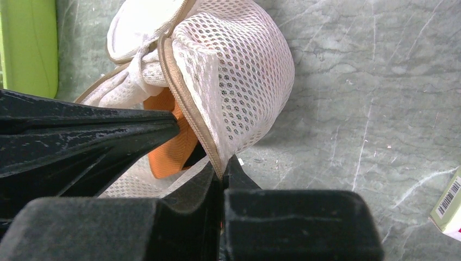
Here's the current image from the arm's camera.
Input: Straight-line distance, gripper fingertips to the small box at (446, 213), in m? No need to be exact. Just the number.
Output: 0.17
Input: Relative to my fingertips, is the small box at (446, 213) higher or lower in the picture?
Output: lower
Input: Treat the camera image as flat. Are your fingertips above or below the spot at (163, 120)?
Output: below
